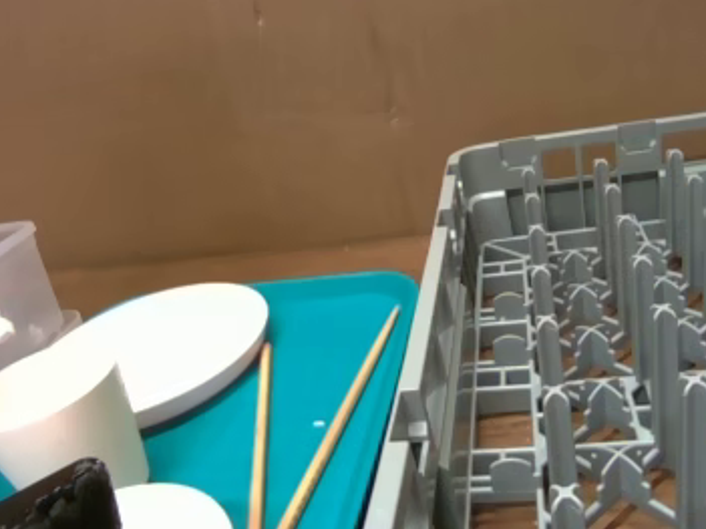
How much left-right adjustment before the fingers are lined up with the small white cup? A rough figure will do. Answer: 0.18m left
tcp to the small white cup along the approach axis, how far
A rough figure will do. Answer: 0.18m
